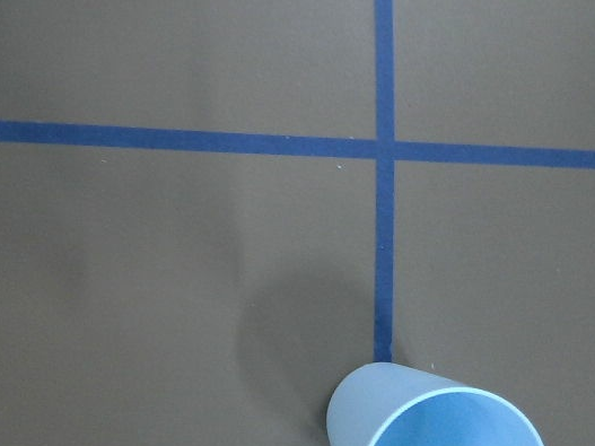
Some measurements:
A string stretched from pixel (158, 110) to pixel (201, 425) would measure one hundred fifty-eight millimetres.
The distance from the camera to pixel (158, 110) is two hundred fifty-six millimetres.
Pixel (322, 2) is at a depth of two hundred seventy millimetres.
The image puts pixel (93, 169) at a depth of two hundred fifty-one millimetres.
The z-distance from the camera to pixel (548, 169) is two hundred ninety millimetres.
The z-distance from the camera to pixel (201, 425) is two hundred sixty millimetres.
The image puts pixel (33, 312) at a depth of two hundred forty-seven millimetres.
